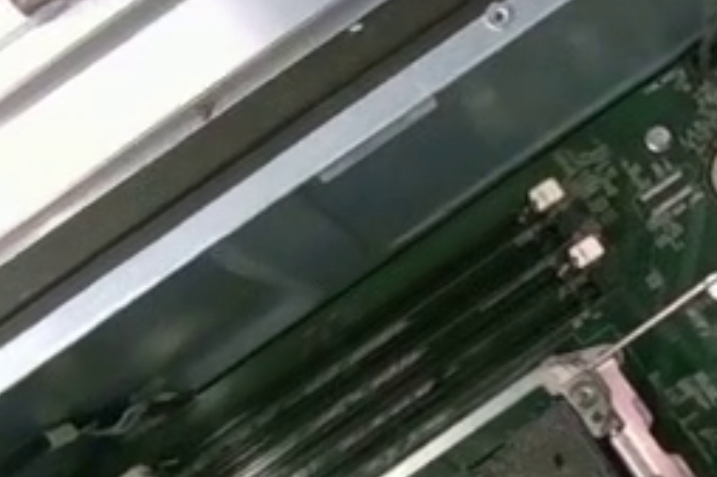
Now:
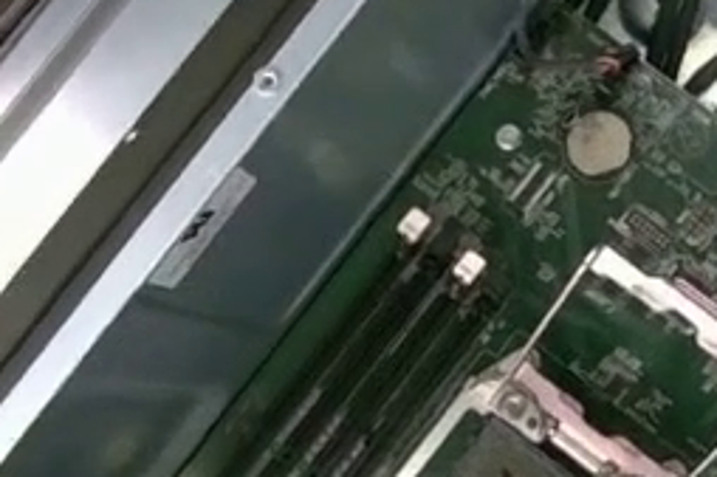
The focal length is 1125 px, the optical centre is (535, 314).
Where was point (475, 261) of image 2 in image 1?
[594, 247]
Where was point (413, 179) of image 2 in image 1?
[555, 151]
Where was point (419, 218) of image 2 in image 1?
[553, 190]
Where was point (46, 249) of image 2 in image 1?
[242, 110]
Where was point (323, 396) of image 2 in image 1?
[407, 329]
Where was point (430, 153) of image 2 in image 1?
[579, 132]
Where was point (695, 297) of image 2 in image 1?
out of view
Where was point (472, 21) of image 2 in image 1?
[669, 19]
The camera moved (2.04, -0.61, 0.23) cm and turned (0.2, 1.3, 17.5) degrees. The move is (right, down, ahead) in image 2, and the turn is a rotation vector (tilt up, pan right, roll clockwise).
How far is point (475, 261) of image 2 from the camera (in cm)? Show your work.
Match in image 1: (594, 247)
Lens distortion: small
Without the rotation = (594, 247) rotated by (-0.2, -1.3, -17.5) degrees = (547, 240)
Shift in x = 547 - 475 = 72 px
Pixels from centre = 547 - 535 = 12 px
Depth = (focal length · move right - pixels from centre · move ahead) / shift = (1125 · 2.04 - 12 · 0.23) / 72 = (2295 - 2.76) / 72 = 2292.24 / 72 = 31.8 cm
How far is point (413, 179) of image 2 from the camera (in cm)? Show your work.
Match in image 1: (555, 151)
Lens distortion: small
Without the rotation = (555, 151) rotated by (-0.2, -1.3, -17.5) degrees = (481, 160)
Shift in x = 481 - 413 = 68 px
Pixels from centre = 481 - 535 = -54 px
Depth = (focal length · move right - pixels from centre · move ahead) / shift = (1125 · 2.04 - (-54) · 0.23) / 68 = (2295 - (-12.42)) / 68 = 2307.42 / 68 = 33.9 cm
